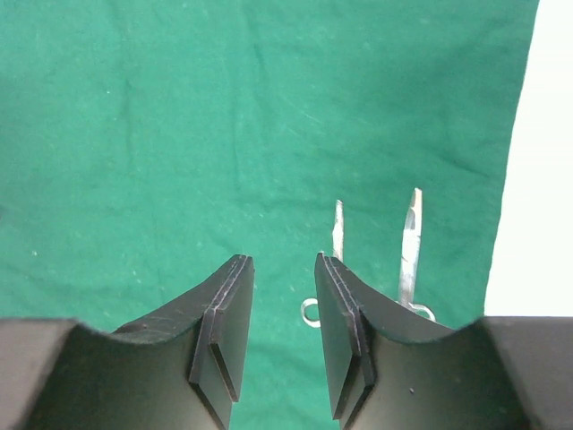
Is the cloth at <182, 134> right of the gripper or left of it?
left

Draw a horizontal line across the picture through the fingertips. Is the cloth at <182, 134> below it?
no

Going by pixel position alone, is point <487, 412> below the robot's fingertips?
yes

